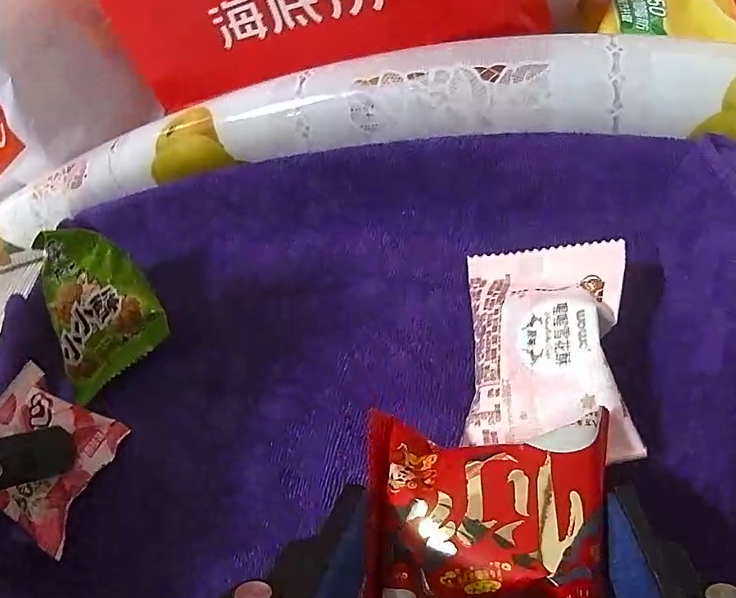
the pale pink rectangular wafer packet at (x=545, y=344) range from camera - 5.2 inches.
farther target (the shiny red foil candy packet at (x=487, y=524), the surface at (x=198, y=527)) - The surface at (x=198, y=527).
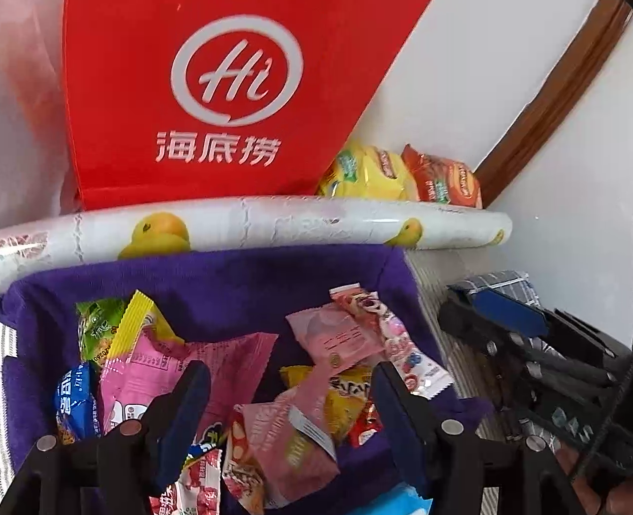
the purple cloth at (x=246, y=290) range from camera - 9.7 inches.
farther target (the surface at (x=283, y=279), the crumpled pink packet at (x=281, y=456)) - The surface at (x=283, y=279).
